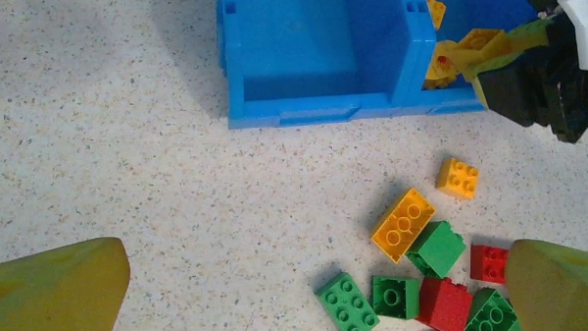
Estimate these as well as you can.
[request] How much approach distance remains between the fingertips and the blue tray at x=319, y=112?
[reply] Still 23.3 cm.
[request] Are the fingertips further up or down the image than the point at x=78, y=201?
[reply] In the image, the fingertips appear further down.
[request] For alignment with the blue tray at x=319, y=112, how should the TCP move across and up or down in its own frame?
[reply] Move the gripper 0.3 cm right and 7.4 cm down.
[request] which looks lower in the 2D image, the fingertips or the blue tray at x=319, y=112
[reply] In the 2D image, the fingertips appear lower than the blue tray at x=319, y=112.
